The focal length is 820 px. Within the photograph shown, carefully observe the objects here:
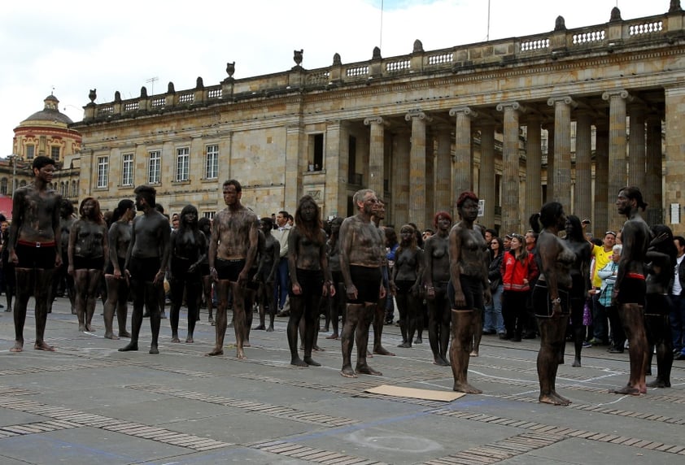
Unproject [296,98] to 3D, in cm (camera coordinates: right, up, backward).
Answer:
(-264, 770, -4697)

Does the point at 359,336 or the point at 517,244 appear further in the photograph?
the point at 517,244

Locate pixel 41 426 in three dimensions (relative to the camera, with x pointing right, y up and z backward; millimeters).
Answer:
(-2294, -1481, -6230)

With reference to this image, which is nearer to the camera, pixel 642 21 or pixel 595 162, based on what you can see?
pixel 642 21

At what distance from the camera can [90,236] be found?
1406cm

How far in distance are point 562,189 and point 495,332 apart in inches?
842

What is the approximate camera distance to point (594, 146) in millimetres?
55406

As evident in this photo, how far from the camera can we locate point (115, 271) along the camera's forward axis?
12.5 metres

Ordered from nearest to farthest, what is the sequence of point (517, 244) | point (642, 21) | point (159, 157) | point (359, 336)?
point (359, 336) < point (517, 244) < point (642, 21) < point (159, 157)

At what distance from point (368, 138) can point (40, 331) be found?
38491mm

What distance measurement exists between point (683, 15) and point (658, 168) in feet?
28.6

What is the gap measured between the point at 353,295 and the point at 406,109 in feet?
113

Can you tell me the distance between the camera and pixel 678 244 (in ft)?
46.5

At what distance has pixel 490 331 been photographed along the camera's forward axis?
60.4ft

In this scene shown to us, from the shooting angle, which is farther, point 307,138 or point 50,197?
point 307,138

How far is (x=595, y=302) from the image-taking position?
52.9 ft

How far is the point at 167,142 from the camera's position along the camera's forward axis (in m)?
53.9

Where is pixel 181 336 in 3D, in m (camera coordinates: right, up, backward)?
(-2.94, -1.89, -14.88)

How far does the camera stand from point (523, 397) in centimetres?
866

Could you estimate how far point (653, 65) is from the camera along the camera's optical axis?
36219 mm

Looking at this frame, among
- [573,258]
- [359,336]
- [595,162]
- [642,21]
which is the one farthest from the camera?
[595,162]

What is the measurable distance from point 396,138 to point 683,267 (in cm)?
3538

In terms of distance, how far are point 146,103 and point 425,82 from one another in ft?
71.4
